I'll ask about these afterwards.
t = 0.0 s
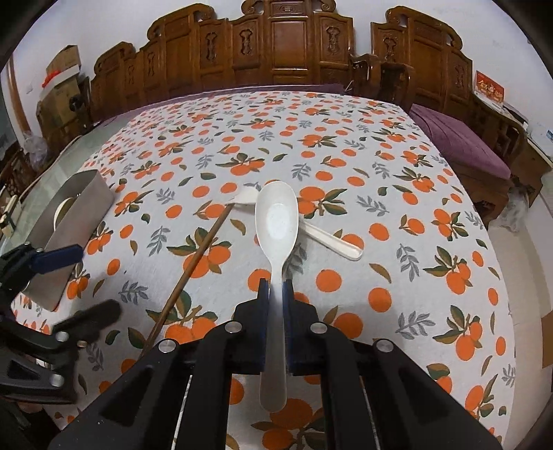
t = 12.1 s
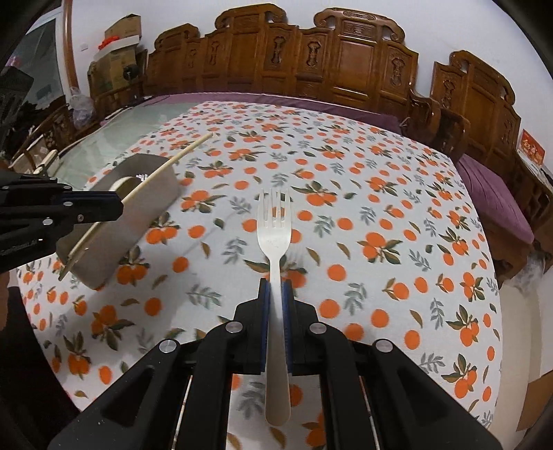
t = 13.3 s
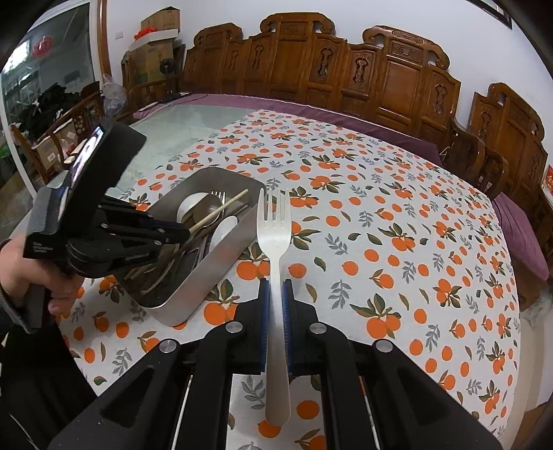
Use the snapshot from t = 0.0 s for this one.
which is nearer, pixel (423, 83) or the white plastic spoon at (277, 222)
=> white plastic spoon at (277, 222)
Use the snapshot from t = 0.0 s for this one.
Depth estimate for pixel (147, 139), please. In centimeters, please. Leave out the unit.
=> 38.2
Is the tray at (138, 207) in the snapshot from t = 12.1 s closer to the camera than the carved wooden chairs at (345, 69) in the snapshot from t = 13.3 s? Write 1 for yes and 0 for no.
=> 1
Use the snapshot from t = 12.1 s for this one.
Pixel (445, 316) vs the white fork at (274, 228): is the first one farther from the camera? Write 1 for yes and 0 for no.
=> 1
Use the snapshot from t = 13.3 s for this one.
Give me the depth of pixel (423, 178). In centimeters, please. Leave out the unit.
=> 41.9
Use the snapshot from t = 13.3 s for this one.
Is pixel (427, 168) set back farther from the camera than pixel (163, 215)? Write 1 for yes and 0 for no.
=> 1
